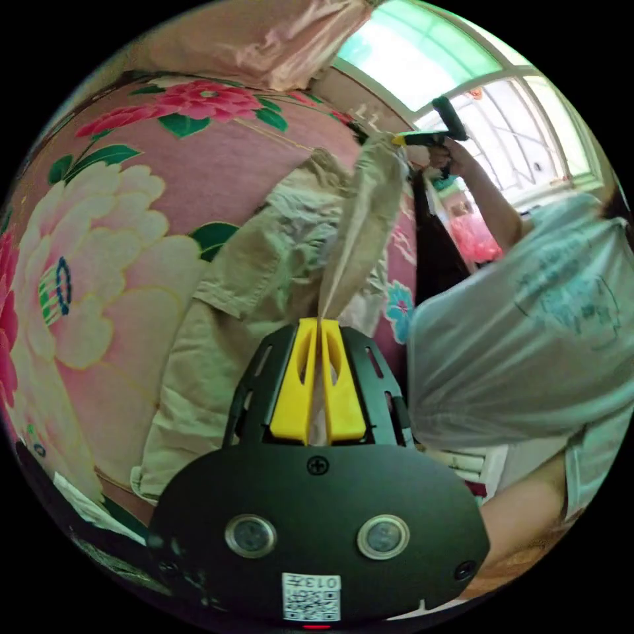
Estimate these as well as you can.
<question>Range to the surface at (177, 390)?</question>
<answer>Around 18.5 centimetres.</answer>
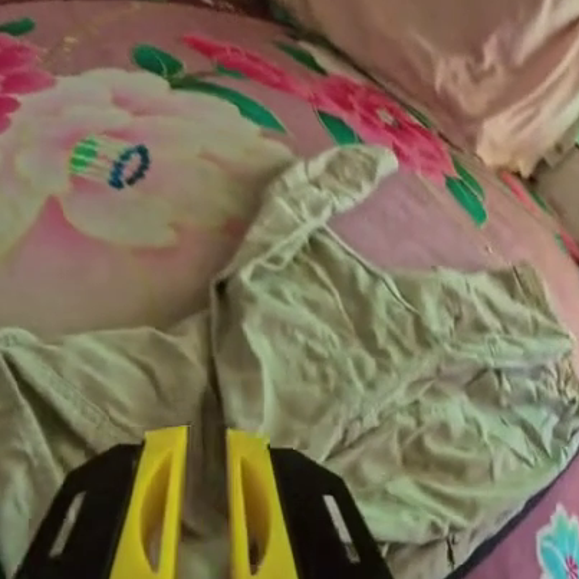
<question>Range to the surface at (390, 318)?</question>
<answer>Around 40.7 centimetres.</answer>
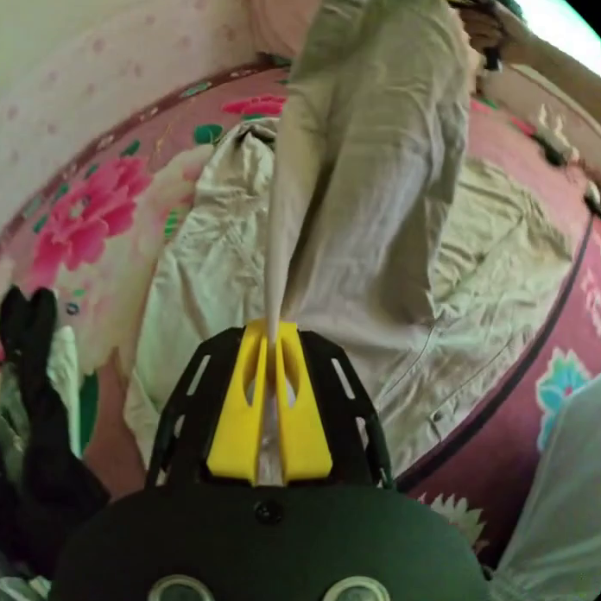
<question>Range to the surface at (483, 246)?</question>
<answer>Around 35.0 centimetres.</answer>
